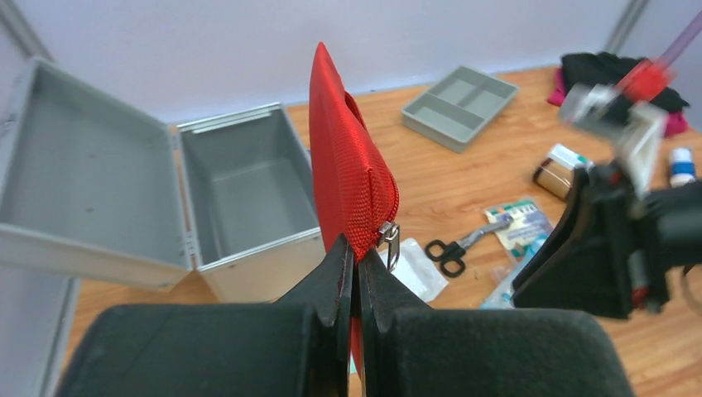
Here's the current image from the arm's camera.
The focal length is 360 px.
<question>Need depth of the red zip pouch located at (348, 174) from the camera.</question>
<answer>Approx. 0.125 m.</answer>
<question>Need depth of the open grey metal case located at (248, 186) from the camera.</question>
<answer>Approx. 0.588 m.</answer>
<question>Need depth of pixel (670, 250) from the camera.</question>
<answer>Approx. 0.223 m.</answer>
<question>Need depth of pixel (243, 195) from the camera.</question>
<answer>Approx. 0.575 m.</answer>
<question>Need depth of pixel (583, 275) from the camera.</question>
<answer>Approx. 0.254 m.</answer>
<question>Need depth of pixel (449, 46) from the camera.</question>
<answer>Approx. 0.771 m.</answer>
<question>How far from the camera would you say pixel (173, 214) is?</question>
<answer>Approx. 0.410 m.</answer>
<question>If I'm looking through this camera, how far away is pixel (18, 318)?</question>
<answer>Approx. 0.431 m.</answer>
